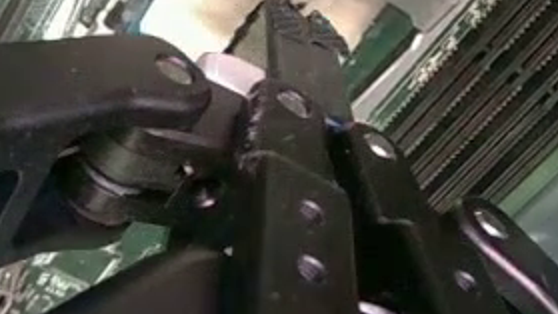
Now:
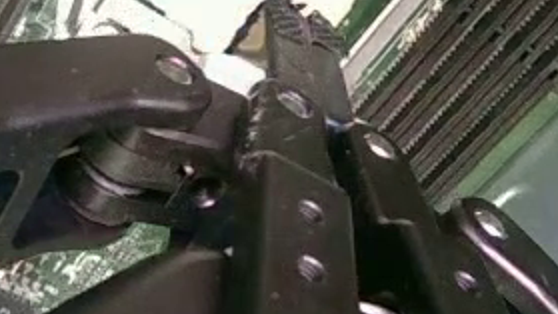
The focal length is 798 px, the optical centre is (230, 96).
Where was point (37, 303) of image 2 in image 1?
out of view
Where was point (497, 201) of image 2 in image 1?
hidden
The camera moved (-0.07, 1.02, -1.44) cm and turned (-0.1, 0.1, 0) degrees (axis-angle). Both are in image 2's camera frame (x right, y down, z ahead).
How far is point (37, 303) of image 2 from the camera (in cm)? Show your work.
Same point in image 1: out of view, so can't triangulate
Depth by eye ~ 25.4 cm
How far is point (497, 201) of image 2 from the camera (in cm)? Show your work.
Same point in image 1: hidden, so can't triangulate
Depth by eye ~ 22.1 cm
